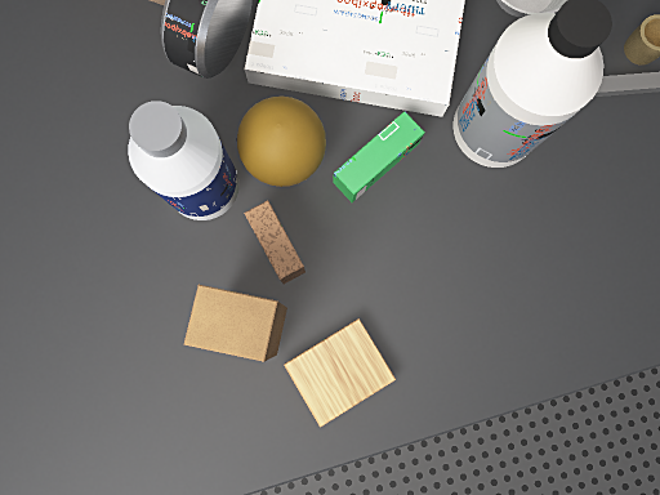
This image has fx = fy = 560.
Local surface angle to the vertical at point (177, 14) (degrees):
57
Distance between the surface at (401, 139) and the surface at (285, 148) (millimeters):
94
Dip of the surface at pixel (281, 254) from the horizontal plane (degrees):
0
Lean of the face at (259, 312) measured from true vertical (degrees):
90
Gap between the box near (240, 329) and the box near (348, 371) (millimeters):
9
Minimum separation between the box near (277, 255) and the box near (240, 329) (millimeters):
17
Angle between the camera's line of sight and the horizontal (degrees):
81
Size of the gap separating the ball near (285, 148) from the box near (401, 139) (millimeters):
12
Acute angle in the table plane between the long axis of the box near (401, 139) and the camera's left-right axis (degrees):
42
